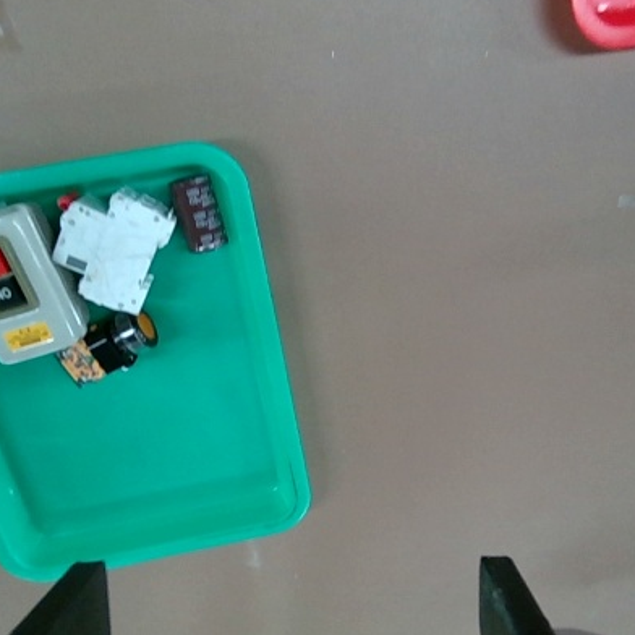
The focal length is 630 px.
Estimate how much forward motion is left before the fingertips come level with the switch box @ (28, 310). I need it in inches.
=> ~10 in
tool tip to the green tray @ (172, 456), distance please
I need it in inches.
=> ~15 in
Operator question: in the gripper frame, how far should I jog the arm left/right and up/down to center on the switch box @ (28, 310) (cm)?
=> left by 20 cm; up by 5 cm
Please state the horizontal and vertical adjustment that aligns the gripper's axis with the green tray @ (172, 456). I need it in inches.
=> left by 5 in; down by 3 in
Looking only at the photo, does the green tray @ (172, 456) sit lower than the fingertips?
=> no
